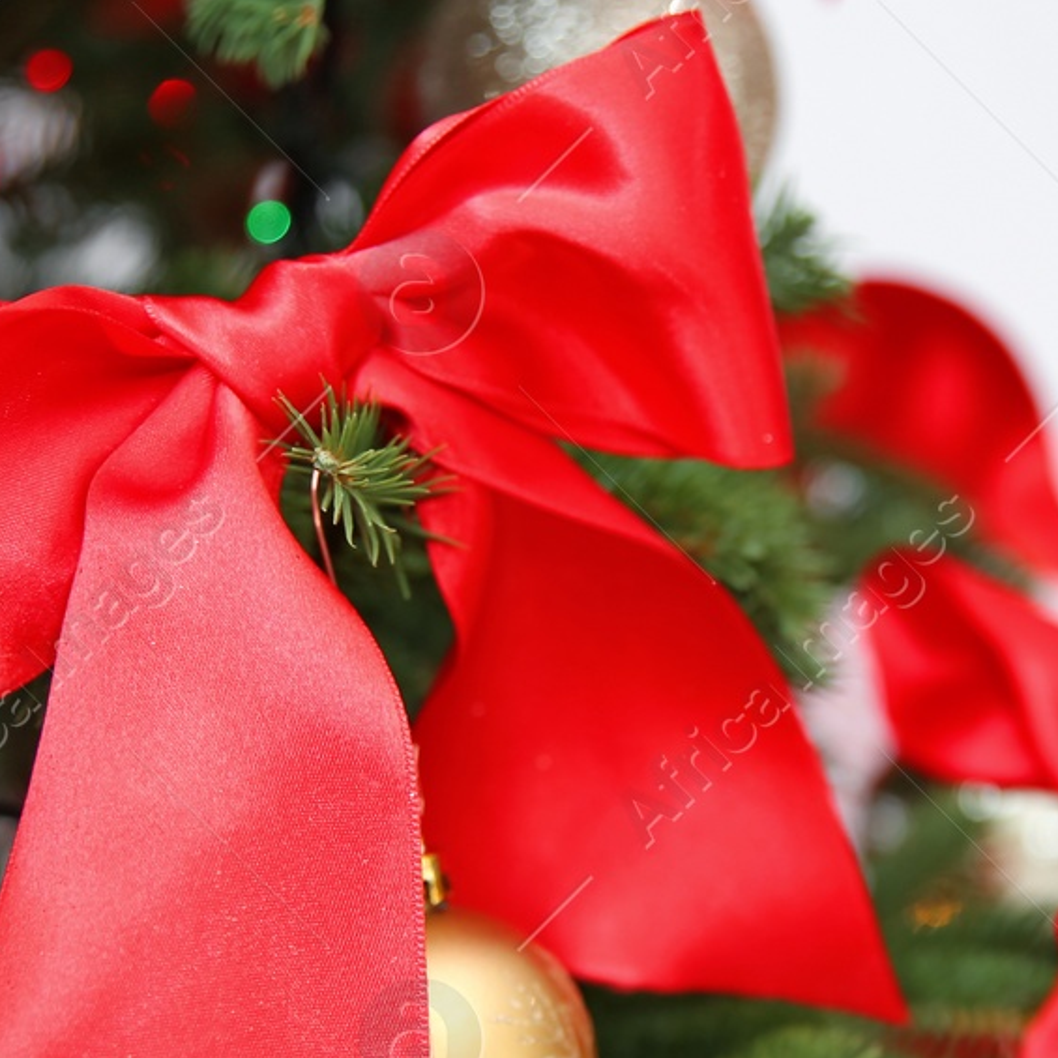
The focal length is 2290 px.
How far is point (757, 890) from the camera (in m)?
0.335
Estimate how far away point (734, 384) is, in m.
0.315
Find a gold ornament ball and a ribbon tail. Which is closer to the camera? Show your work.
Gold ornament ball: at (594, 14), depth ≈ 37.0 cm
Ribbon tail: at (210, 952), depth ≈ 27.6 cm
Depths: 27.6 < 37.0
Closer: ribbon tail
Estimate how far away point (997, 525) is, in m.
0.460
